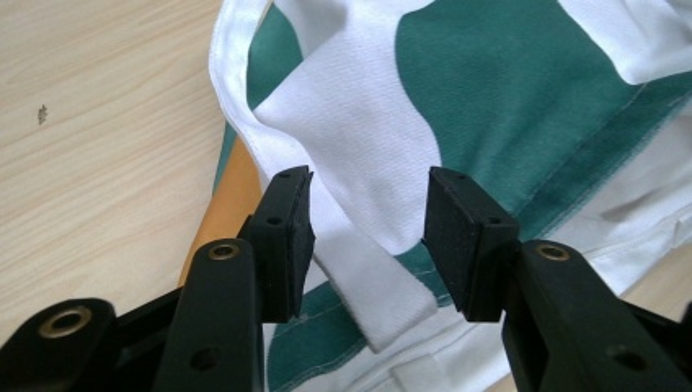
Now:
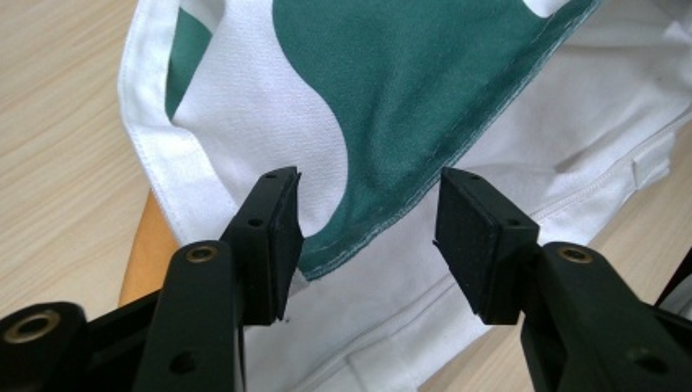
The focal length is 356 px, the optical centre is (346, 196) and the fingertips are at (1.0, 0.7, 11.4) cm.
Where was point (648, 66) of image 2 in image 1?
out of view
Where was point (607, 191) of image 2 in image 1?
[651, 245]
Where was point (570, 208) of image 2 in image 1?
[614, 255]
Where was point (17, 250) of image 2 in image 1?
[65, 218]
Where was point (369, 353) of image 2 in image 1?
[413, 368]
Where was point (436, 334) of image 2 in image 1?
[477, 358]
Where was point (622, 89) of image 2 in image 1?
[672, 153]
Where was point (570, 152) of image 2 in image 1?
[616, 203]
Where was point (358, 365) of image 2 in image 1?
[402, 379]
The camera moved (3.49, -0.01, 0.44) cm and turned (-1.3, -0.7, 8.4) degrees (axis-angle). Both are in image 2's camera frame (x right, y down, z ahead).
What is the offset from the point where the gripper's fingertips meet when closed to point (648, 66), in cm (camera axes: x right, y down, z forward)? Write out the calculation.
Match in image 1: out of view, so can't triangulate
Depth by eye ~ 20.9 cm
Right of the camera ~ 18.0 cm
Down from the camera ~ -7.7 cm
From the fingertips = (right, down, depth) - fingertips = (18.0, -7.7, 20.9) - (1.0, 0.7, 11.4) = (17.0, -8.4, 9.5) cm
Between the fingers? no
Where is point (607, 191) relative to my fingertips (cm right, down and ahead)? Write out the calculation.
Match in image 1: (651, 245)
Lens distortion: small
With the camera's turn undone = (651, 245) rotated by (1.3, 0.7, -8.4) degrees = (662, 192)
Parallax in x = 662 - 607 = 55 px
Pixels from centre = 662 - 346 = 316 px
Depth = (focal length * move right - pixels from centre * move ahead) / parallax = (356 * 3.49 - 316 * 0.44) / 55 = (1242.44 - 139.04) / 55 = 1103.4 / 55 = 20.1 cm
Right of the camera ~ 15.0 cm
Down from the camera ~ -0.3 cm
From the fingertips = (right, down, depth) - fingertips = (15.0, -0.3, 20.1) - (1.0, 0.7, 11.4) = (14.0, -1.0, 8.7) cm
Between the fingers? no
